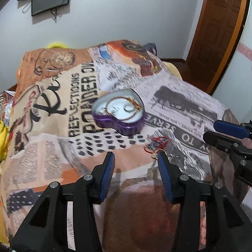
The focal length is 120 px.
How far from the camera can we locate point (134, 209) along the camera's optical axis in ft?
0.400

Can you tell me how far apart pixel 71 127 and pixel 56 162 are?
8.3cm

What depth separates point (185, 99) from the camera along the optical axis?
26.9cm

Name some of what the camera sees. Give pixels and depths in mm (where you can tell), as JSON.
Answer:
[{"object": "wooden door", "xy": [216, 37]}, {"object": "purple heart-shaped tin", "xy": [120, 114], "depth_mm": 215}, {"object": "blanket", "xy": [62, 108], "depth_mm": 245}]

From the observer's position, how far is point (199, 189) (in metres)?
0.063

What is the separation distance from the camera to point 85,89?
282 millimetres

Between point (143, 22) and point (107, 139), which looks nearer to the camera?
point (107, 139)

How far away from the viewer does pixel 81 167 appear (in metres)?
0.148

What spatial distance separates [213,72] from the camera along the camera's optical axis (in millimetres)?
1308

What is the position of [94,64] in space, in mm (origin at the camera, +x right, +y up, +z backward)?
(-107, 199, -344)

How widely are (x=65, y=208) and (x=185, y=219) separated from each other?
0.076m

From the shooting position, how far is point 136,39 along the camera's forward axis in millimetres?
1259

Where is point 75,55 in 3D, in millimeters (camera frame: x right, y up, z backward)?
(-256, 343, -478)

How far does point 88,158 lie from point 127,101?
135mm

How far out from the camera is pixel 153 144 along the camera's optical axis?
7.66 inches

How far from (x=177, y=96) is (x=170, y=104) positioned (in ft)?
0.148

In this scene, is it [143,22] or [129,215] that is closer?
[129,215]

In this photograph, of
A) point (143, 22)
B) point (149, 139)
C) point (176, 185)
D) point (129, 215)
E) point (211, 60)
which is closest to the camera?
point (176, 185)
